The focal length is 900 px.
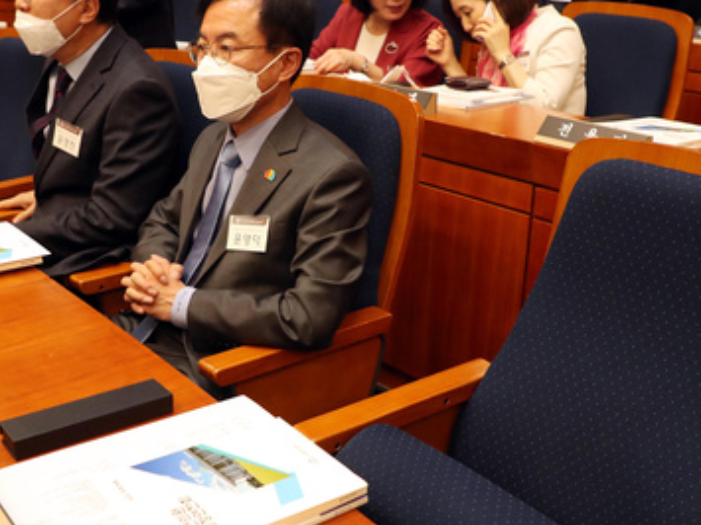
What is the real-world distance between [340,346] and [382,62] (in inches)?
69.0

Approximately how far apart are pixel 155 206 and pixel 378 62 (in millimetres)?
1372

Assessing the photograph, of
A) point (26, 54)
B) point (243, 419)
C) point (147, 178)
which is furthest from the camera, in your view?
point (26, 54)

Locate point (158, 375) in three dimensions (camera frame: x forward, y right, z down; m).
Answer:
(1.21, -0.26, 0.16)

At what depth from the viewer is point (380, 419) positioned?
1251mm

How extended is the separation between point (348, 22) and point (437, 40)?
41 cm

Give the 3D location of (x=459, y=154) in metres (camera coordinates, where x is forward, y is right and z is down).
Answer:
(2.26, 0.27, -0.27)

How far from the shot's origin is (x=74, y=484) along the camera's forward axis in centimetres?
92

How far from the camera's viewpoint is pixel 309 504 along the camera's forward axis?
2.98 feet

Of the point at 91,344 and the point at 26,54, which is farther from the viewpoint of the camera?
the point at 26,54

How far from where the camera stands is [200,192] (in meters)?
1.79

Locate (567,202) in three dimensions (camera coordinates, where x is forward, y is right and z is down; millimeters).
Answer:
(1317, 310, -86)

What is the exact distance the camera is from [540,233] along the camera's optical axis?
2.09m

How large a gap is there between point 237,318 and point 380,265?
306 millimetres

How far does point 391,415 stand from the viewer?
127 centimetres

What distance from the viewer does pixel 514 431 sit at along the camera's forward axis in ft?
4.33

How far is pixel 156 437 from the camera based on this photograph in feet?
3.35

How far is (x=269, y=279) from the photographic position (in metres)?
1.62

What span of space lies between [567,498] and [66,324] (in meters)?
0.79

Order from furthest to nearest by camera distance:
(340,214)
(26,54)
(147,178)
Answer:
(26,54) > (147,178) > (340,214)

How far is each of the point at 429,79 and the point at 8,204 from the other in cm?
149

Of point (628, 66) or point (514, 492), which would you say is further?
point (628, 66)

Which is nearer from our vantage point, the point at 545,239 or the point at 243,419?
the point at 243,419
